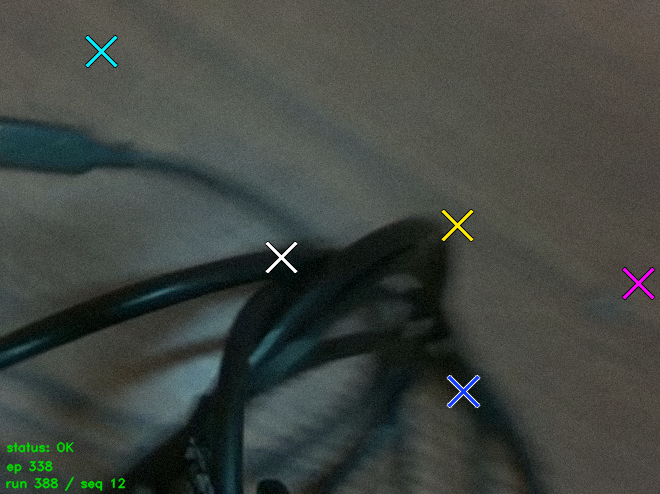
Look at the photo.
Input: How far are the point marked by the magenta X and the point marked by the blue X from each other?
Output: roughly 7.6 cm
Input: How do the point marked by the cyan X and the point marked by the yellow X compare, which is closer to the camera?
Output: the point marked by the cyan X
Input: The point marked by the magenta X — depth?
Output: roughly 24.4 cm
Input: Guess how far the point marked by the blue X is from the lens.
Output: roughly 21.5 cm
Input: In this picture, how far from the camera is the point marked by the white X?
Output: roughly 19.9 cm
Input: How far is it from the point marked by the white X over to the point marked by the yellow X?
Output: roughly 5.9 cm
